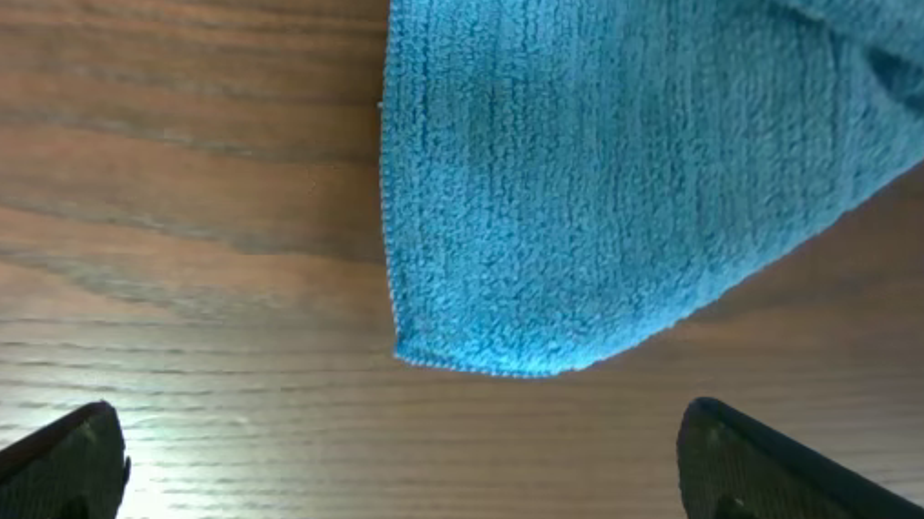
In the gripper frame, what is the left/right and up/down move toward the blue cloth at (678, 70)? 82 millimeters to the right; 43 millimeters up
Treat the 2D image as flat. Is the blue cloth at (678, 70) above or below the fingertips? above
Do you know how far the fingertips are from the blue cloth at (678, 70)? 137 millimeters
